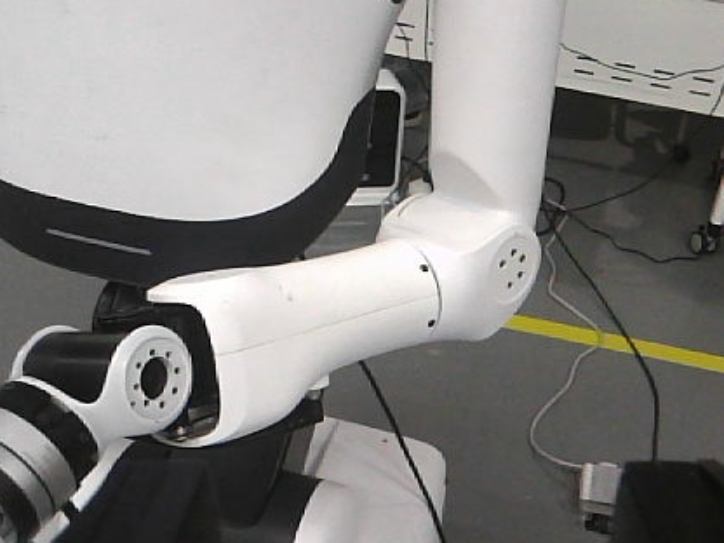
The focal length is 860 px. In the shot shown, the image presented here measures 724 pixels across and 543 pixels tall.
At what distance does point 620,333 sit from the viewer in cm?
190.7

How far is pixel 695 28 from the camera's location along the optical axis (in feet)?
6.570

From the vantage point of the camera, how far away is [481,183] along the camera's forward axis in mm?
561

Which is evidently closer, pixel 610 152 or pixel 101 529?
pixel 101 529

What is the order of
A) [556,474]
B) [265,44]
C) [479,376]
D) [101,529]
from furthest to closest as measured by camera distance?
1. [479,376]
2. [556,474]
3. [265,44]
4. [101,529]

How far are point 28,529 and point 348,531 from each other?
56.5 cm

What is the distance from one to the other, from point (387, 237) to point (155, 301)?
0.172m

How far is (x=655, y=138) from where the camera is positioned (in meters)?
2.805

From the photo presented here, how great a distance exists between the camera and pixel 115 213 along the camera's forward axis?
56.8 centimetres

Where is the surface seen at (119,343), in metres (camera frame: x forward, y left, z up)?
(0.408, 0.113, -0.034)

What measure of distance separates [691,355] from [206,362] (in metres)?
1.627

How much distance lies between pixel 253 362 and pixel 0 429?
128 millimetres

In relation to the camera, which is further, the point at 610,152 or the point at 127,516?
the point at 610,152

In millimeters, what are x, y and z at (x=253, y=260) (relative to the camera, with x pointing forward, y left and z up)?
(587, 73, 7)

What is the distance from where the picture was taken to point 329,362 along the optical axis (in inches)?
19.72

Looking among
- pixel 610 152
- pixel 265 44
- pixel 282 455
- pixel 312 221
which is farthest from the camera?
pixel 610 152

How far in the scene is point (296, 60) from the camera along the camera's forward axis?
1.728 feet

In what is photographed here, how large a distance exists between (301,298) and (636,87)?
1.843 m

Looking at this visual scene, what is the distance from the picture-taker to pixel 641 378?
1.775m

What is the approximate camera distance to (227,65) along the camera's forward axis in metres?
0.510

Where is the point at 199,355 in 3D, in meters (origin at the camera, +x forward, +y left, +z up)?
(0.448, 0.084, -0.044)

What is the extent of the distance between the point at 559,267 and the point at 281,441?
1.339m
